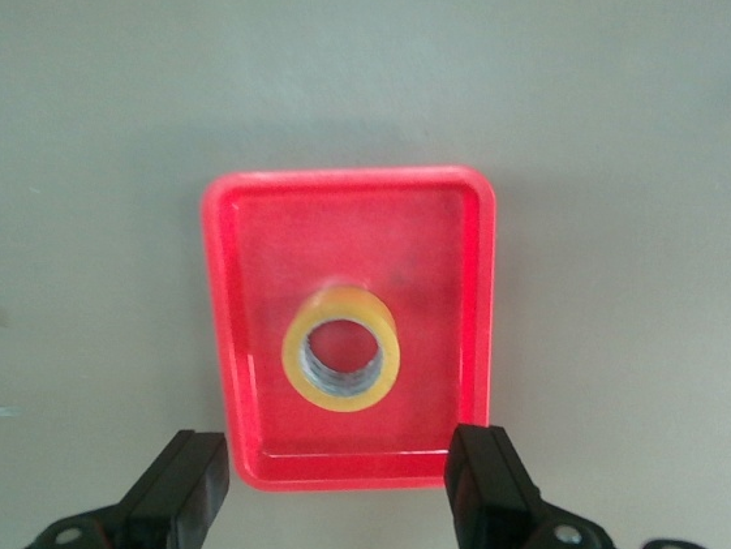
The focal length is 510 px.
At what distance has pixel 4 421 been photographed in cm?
55.1

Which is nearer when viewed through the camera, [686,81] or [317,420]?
[686,81]

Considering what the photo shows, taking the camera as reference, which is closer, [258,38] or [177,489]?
[177,489]

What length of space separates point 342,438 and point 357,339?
117 mm

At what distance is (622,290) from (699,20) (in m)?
0.248

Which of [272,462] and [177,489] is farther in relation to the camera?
[272,462]

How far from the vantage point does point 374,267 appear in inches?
19.49

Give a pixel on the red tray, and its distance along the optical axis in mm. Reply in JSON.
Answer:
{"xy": [435, 264], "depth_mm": 491}

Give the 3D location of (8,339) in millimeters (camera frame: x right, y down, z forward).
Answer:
(-372, 68, 525)

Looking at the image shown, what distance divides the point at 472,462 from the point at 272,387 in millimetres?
398

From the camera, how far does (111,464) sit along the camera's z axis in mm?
564

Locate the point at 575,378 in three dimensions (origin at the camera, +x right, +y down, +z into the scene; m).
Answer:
(0.220, 0.110, 0.524)

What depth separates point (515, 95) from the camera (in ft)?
1.478

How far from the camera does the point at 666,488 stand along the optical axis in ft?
1.831

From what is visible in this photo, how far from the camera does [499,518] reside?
137mm

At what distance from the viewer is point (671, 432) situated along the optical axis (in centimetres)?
53.9

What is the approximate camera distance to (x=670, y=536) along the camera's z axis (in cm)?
57.6

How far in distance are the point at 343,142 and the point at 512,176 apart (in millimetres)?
161
